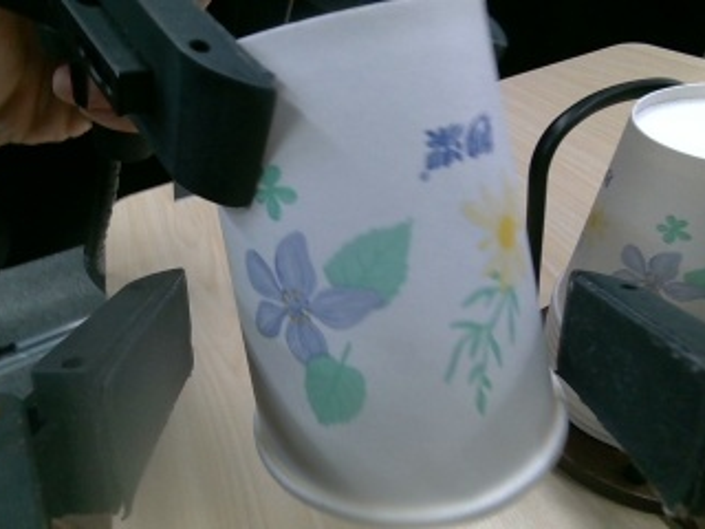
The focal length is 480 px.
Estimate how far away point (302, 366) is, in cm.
7.3
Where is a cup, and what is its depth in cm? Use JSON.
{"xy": [413, 413], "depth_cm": 6.8}
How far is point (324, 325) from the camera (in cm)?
6.7
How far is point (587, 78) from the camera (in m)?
0.50
